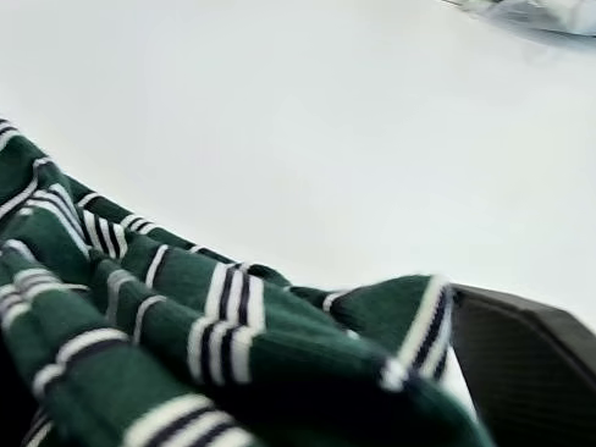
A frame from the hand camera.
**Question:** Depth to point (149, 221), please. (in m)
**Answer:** 0.124 m

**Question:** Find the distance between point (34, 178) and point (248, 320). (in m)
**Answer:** 0.092 m

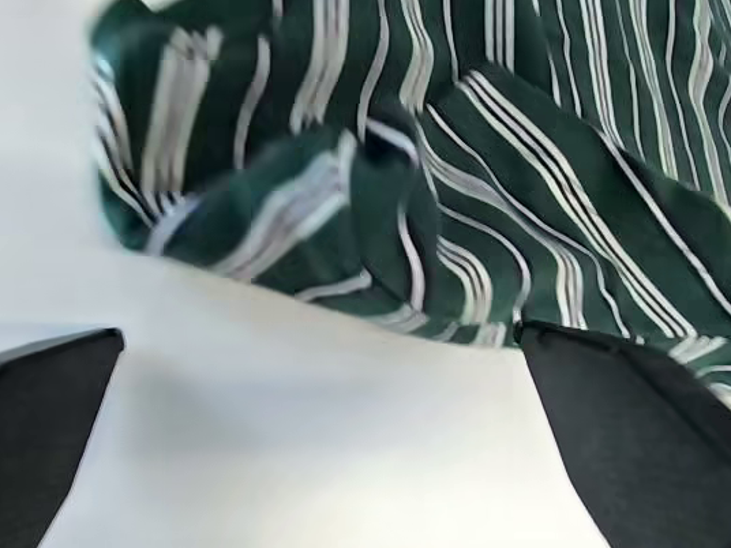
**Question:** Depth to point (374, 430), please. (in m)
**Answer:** 0.116 m

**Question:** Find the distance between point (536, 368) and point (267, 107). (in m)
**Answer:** 0.099 m

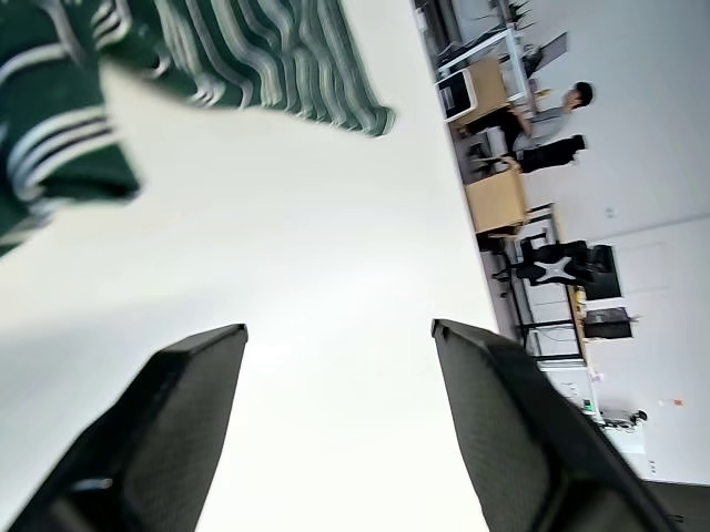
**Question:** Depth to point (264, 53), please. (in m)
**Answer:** 0.190 m

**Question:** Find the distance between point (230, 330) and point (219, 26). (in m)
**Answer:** 0.164 m

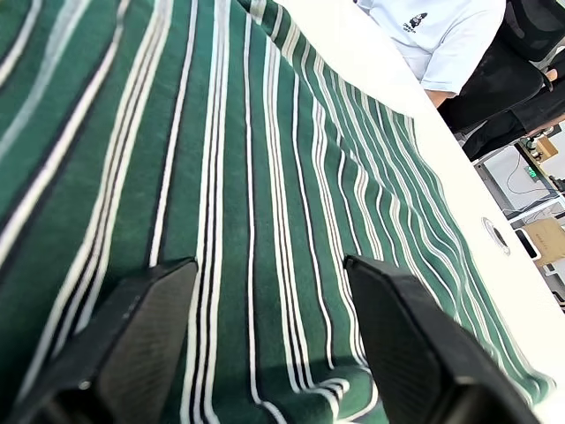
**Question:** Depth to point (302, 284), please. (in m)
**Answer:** 0.136 m

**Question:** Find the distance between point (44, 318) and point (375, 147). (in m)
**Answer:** 0.311 m

